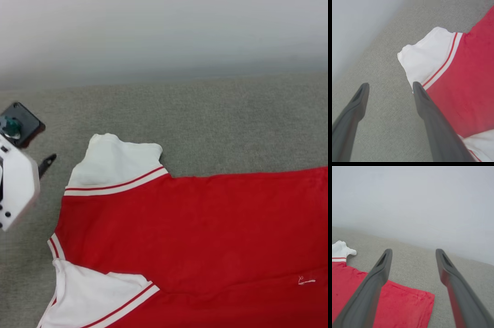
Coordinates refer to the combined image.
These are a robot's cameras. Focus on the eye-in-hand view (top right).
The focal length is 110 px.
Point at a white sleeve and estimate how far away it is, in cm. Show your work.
Pixel: (419, 58)
Opposite edges: (405, 70), (452, 41)
Apparent size = √((452 − 405)² + (70 − 41)²) = 55 px
Real size ≈ 12.9 cm
Depth = focal length × real size / apparent size = 110 × 12.9 / 55 = 25.8 cm
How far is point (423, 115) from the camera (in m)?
0.080
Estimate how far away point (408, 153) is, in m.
0.226
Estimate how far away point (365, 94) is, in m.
0.093
